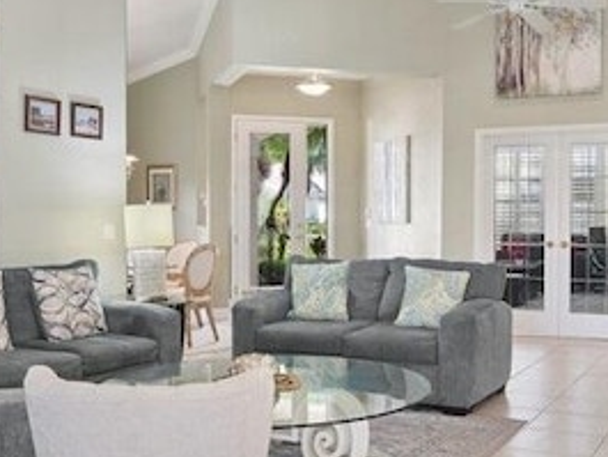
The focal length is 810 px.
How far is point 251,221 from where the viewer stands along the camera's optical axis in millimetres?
10268

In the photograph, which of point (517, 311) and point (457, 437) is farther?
point (517, 311)

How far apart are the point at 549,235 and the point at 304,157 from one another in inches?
138

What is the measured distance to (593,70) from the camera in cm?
762

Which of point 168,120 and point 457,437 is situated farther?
point 168,120

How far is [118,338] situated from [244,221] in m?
5.38

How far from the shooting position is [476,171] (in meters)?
8.24

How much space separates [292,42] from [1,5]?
3.26 meters

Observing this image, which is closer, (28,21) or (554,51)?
(28,21)

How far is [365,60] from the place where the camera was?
8.11m

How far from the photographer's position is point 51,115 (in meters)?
5.68

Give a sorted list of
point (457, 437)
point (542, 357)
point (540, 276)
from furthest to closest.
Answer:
1. point (540, 276)
2. point (542, 357)
3. point (457, 437)

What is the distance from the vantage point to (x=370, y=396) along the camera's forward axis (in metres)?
3.59

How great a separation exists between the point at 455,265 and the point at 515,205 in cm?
281

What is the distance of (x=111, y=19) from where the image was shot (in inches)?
242

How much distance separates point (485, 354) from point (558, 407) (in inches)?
23.9

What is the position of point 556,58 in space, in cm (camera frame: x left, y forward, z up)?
(-248, 776, 167)

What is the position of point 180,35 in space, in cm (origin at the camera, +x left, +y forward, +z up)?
(144, 962, 227)

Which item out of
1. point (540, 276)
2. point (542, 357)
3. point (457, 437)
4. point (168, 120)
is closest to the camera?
point (457, 437)

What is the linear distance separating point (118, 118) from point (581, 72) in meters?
4.40

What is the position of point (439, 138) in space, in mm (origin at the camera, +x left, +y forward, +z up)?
(-1477, 8647, 969)

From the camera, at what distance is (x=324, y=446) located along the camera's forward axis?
3727 mm

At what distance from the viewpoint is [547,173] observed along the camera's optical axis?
7957 mm
